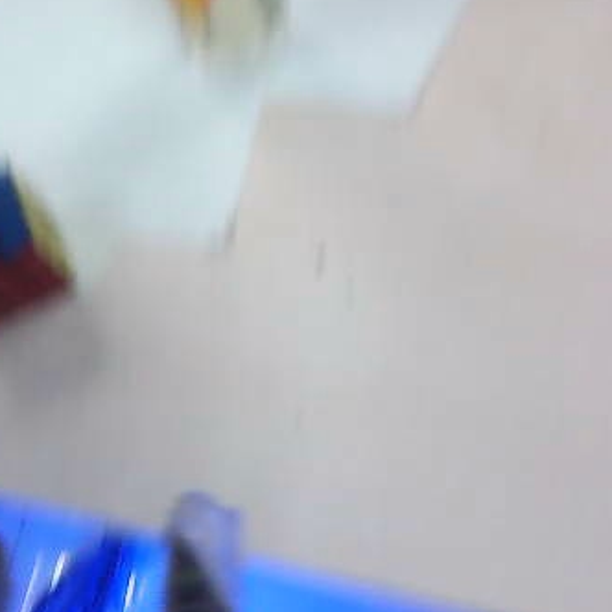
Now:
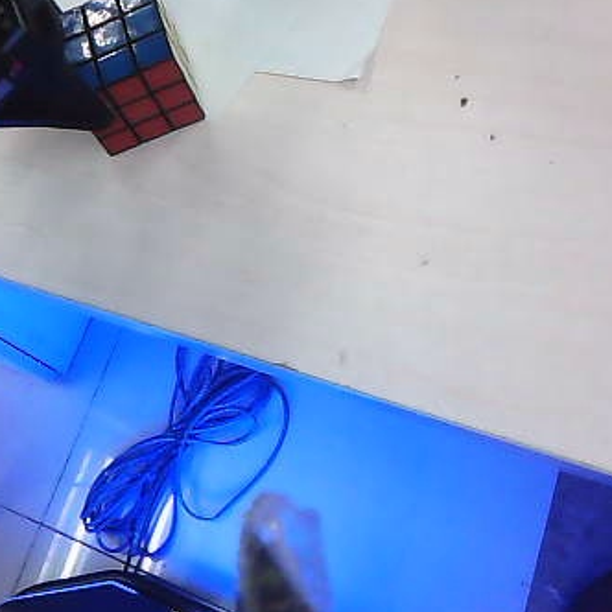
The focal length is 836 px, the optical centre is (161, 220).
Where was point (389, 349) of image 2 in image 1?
[262, 521]
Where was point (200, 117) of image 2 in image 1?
[67, 288]
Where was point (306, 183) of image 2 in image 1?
[175, 351]
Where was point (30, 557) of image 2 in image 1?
out of view
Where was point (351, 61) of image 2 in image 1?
[211, 224]
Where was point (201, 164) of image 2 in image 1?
[74, 336]
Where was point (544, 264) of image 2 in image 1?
[400, 424]
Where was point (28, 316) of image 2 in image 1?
out of view
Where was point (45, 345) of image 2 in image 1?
out of view
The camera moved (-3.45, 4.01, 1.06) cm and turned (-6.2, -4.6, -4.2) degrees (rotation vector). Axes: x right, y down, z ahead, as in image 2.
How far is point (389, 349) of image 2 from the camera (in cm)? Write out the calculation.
In image 1: (262, 521)
Lens distortion: small
With the camera's turn undone = (262, 521) rotated by (6.2, 4.6, 4.2) degrees = (308, 434)
Disparity in y = 434 - 349 = 85 px
Pixels from centre = 434 - 220 = 214 px
Depth = (focal length × move down - pixels from centre × move ahead) / disparity = (836 × 4.01 - 214 × 1.06) / 85 = (3352.36 - 226.84) / 85 = 3125.52 / 85 = 36.8 cm
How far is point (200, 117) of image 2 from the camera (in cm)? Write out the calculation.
In image 1: (67, 288)
Lens distortion: small
With the camera's turn undone = (67, 288) rotated by (6.2, 4.6, 4.2) degrees = (133, 193)
Disparity in y = 193 - 117 = 76 px
Pixels from centre = 193 - 220 = -27 px
Depth = (focal length × move down - pixels from centre × move ahead) / disparity = (836 × 4.01 - (-27) × 1.06) / 76 = (3352.36 - (-28.62)) / 76 = 3380.98 / 76 = 44.5 cm
